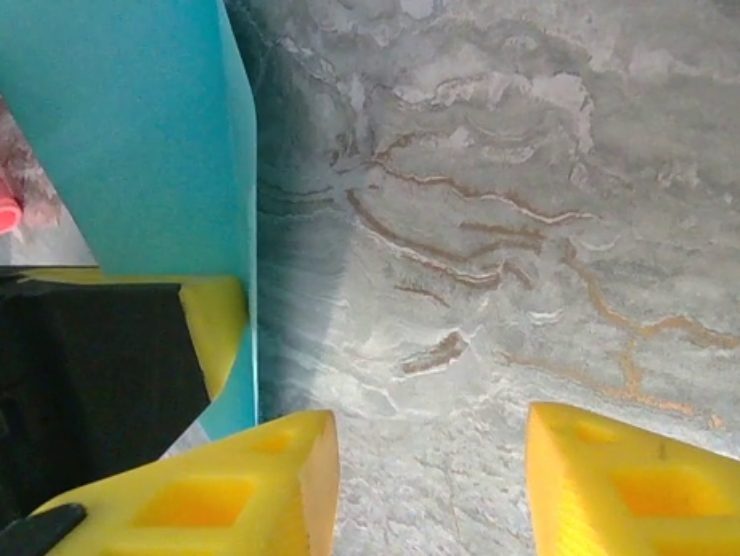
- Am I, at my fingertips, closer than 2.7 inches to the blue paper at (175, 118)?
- No.
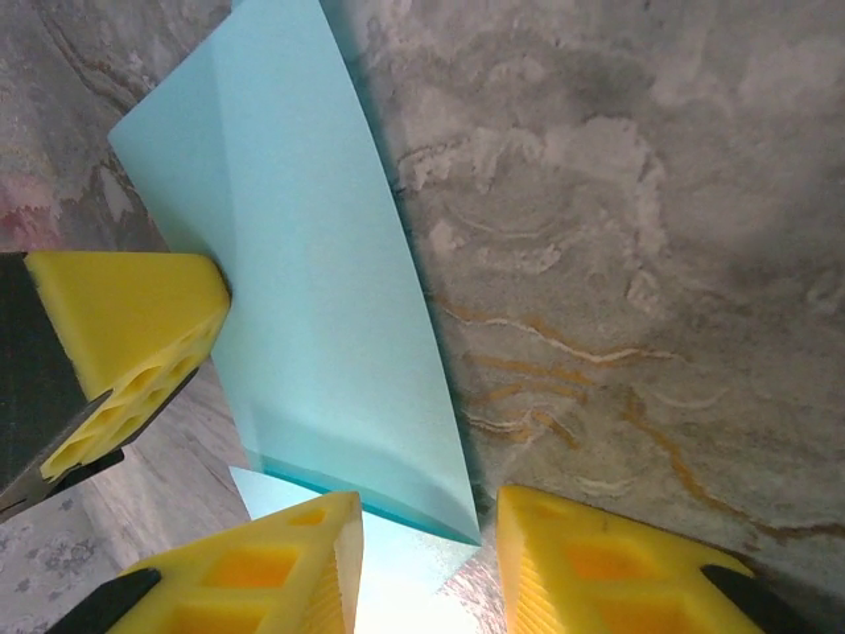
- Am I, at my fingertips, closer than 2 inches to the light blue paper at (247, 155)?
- No.
